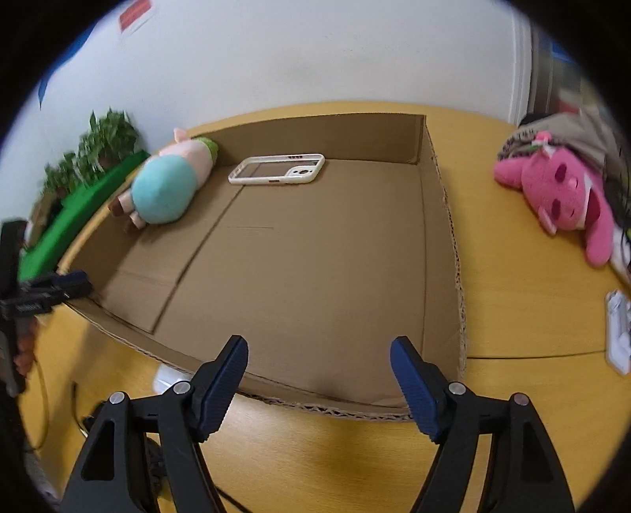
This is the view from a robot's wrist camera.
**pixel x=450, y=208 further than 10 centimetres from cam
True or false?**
true

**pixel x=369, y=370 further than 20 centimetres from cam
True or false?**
false

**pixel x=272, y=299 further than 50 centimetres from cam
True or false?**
false

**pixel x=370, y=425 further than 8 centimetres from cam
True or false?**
true

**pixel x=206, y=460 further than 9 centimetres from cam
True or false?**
true

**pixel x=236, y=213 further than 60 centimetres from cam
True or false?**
false

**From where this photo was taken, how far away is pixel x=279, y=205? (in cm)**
30.5 centimetres

